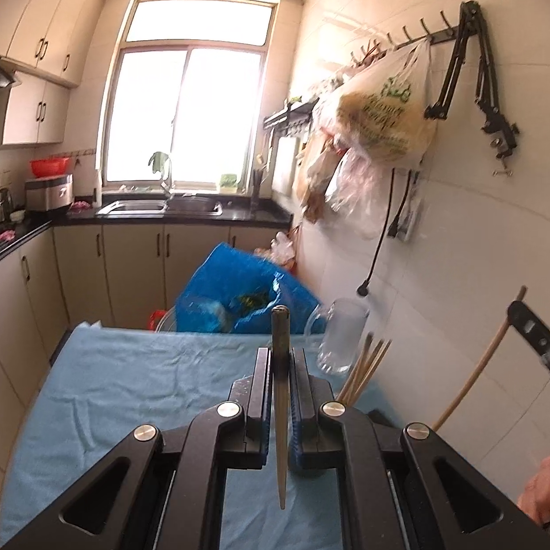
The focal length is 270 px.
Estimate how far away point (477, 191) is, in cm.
41.2
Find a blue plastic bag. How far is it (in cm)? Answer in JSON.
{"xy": [208, 306], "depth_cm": 82.7}
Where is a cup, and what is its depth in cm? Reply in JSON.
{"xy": [345, 318], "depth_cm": 53.0}
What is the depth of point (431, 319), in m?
0.551
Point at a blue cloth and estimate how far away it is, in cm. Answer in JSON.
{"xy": [110, 381], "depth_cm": 42.9}
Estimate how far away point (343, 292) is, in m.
0.956
